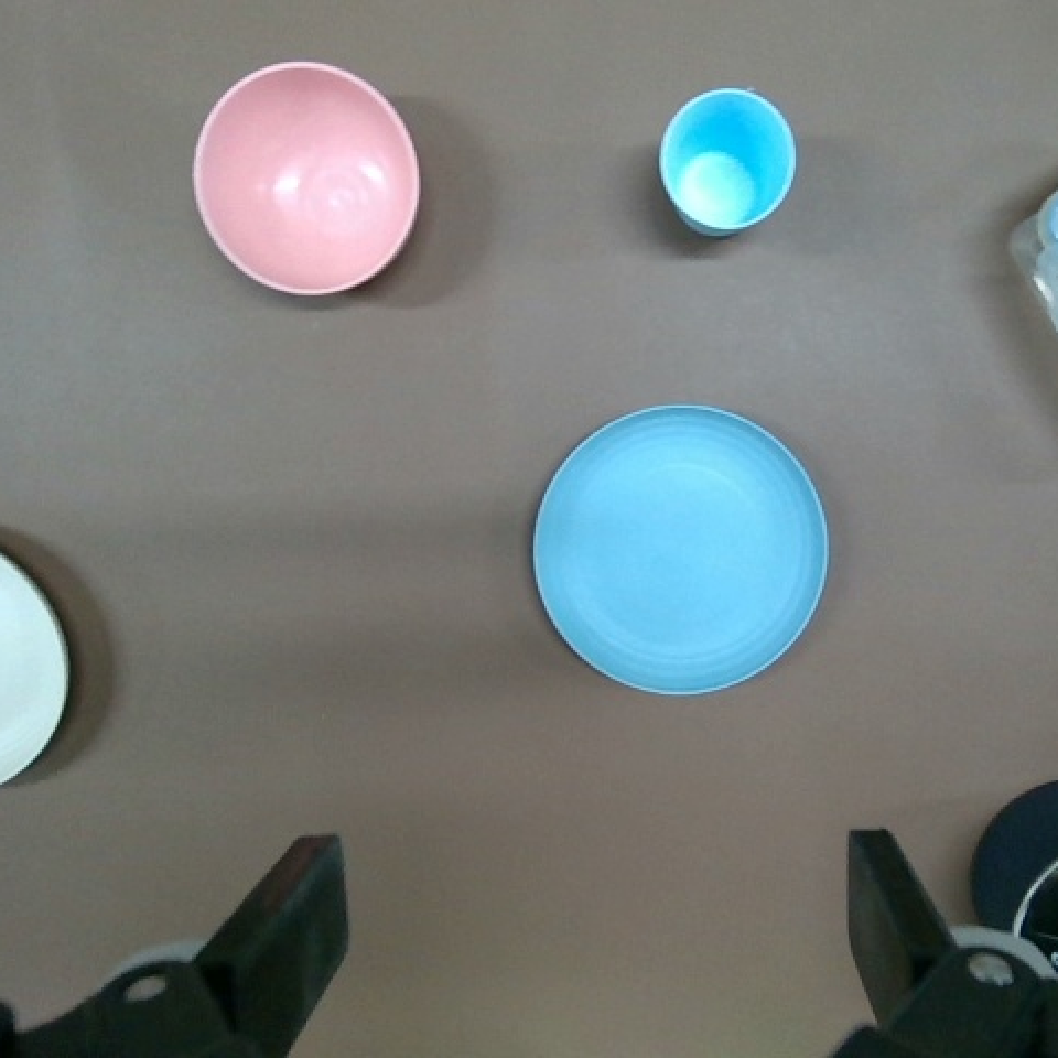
How wide should I open the fingers to get around the deep pink bowl at (307, 173)?
a) 13.5 cm
b) 2.9 cm
c) 6.2 cm
-> a
Now find how far the small blue cup at (728, 162) is from the deep pink bowl at (307, 173).
a) 88.7 cm
b) 49.1 cm
c) 27.2 cm
-> c
Looking at this photo, what's the depth of the blue plate at (682, 552)?
a) 129.8 cm
b) 59.8 cm
-> b
